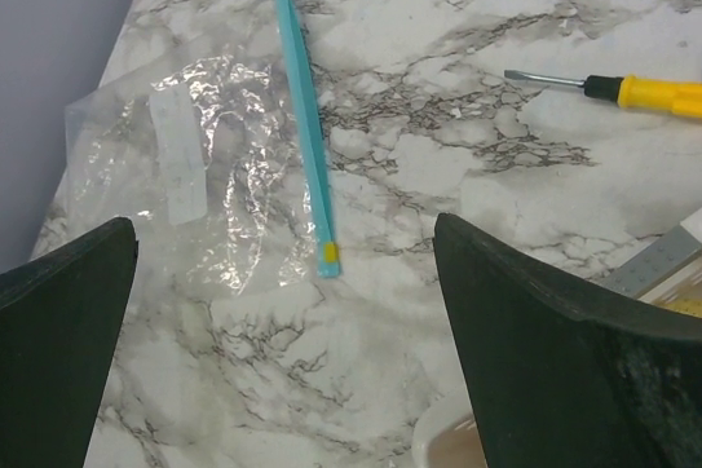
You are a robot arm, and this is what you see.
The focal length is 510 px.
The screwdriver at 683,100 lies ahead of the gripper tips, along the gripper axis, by 109 mm.
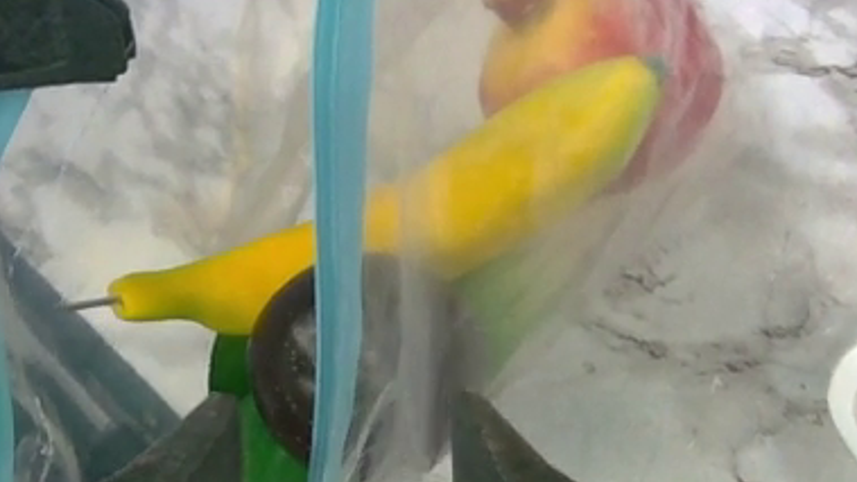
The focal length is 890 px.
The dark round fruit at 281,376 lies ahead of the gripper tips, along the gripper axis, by 56 mm.
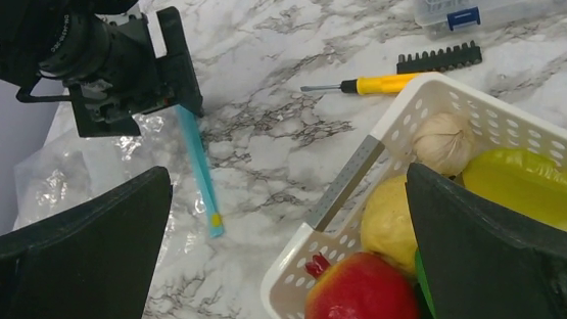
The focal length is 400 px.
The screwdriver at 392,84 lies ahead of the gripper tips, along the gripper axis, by 192 mm.
